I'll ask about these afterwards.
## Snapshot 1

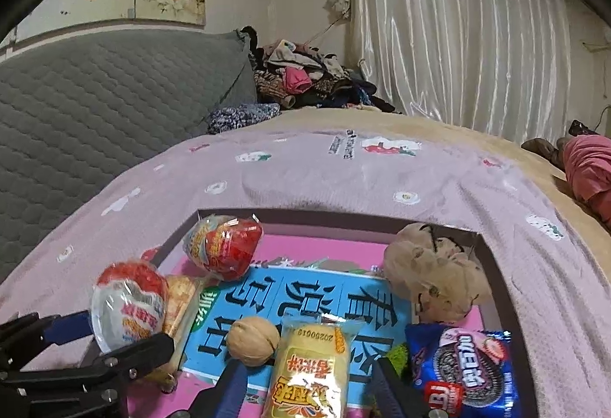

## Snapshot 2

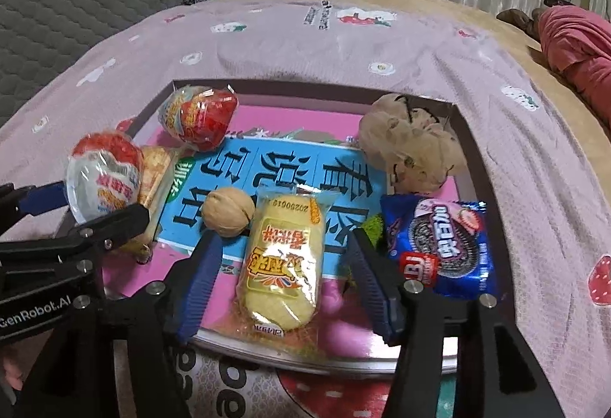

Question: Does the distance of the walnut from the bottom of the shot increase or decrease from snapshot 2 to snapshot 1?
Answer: decrease

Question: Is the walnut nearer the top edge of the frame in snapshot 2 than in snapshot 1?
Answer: yes

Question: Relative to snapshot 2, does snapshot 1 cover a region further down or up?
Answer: up

